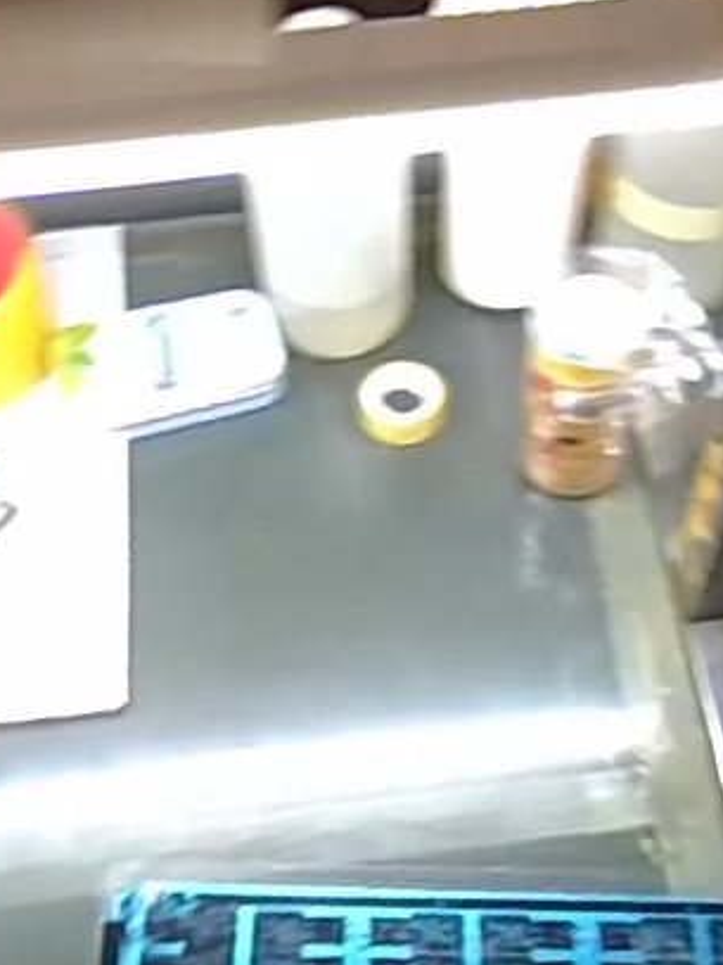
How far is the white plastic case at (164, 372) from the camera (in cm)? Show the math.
Opposite edges: (67, 390), (283, 339)
Real size ≈ 11.0 cm
Apparent size = √((283 - 67)² + (390 - 339)²) = 222 px
Focal length ≈ 1350 px
Depth = focal length × real size / apparent size = 1350 × 11.0 / 222 = 66.9 cm
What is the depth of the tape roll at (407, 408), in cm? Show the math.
Opposite edges: (354, 400), (449, 400)
Real size ≈ 4.7 cm
Apparent size = 449 - 354 = 95 px
Depth = focal length × real size / apparent size = 1350 × 4.7 / 95 = 66.8 cm
